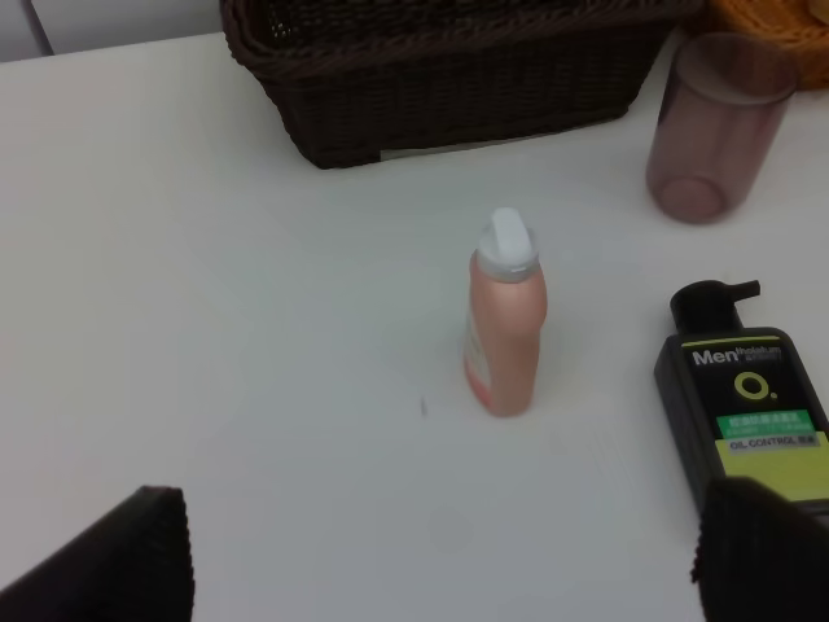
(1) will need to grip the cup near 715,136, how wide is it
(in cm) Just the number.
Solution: 6.4
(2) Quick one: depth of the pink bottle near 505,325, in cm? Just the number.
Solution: 35.6
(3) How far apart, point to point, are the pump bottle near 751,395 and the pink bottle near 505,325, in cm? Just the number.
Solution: 12.5
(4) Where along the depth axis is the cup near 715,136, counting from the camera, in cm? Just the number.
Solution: 43.6
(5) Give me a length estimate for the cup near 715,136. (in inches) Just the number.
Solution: 4.4
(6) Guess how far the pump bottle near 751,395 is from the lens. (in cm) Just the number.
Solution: 37.7
